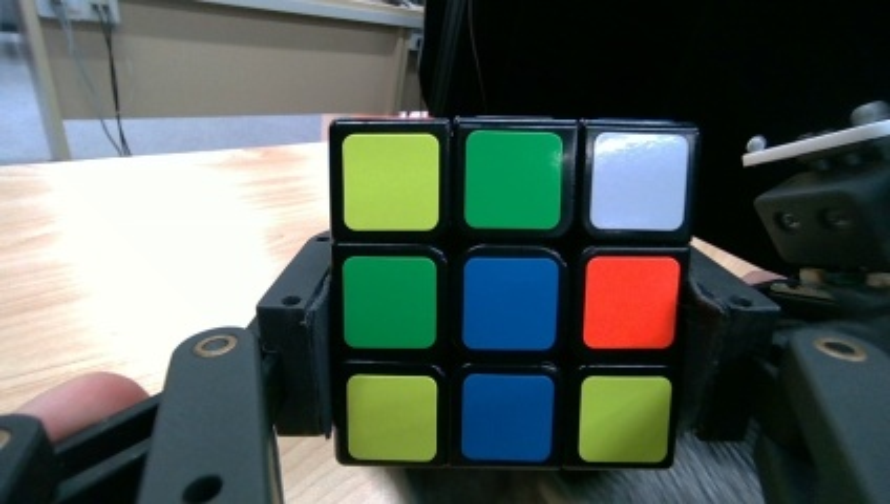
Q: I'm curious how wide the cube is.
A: 0.065 m
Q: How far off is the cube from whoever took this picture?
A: 0.083 m
